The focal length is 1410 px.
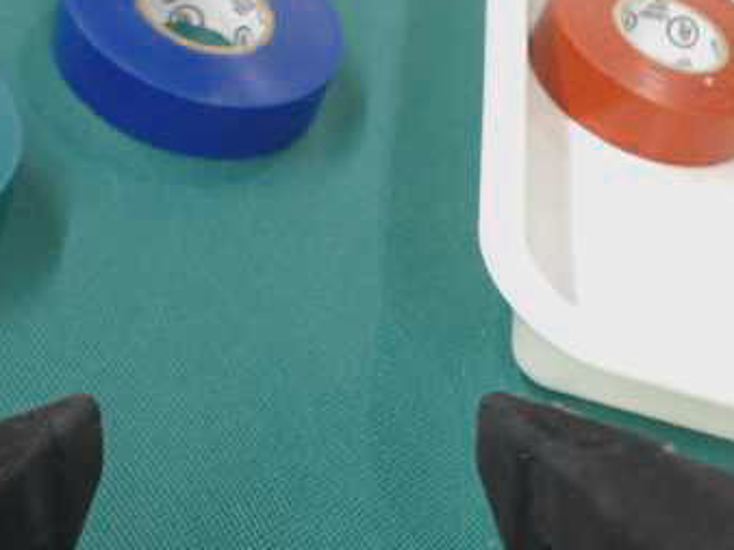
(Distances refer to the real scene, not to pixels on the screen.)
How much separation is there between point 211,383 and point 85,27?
0.099 metres

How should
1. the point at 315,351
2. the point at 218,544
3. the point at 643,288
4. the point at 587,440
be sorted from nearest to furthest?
the point at 587,440 < the point at 218,544 < the point at 315,351 < the point at 643,288

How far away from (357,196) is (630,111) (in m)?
0.090

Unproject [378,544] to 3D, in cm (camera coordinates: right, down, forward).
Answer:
(0.3, 5.8, 29.9)

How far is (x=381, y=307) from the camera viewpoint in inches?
13.62

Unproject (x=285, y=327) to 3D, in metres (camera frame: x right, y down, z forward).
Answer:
(-0.019, 0.012, 0.332)

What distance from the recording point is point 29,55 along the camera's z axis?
36.6 centimetres

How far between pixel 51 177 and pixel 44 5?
6.4cm

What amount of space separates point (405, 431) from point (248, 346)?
0.134ft

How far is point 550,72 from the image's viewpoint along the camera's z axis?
1.384ft

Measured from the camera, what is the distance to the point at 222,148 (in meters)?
0.359

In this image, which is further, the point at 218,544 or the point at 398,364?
the point at 398,364

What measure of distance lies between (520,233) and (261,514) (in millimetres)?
86

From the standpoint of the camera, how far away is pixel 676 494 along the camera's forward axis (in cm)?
10.1

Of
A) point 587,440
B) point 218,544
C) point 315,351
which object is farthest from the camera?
point 315,351

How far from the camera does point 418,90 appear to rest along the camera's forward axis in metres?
0.407

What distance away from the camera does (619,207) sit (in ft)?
1.311

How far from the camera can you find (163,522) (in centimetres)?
28.6

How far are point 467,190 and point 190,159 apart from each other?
0.252 ft

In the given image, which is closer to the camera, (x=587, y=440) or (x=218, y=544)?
(x=587, y=440)

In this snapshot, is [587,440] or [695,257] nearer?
[587,440]

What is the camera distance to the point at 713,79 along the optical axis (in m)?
0.417

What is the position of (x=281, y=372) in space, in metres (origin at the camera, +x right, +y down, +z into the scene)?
(-0.020, 0.022, 0.322)
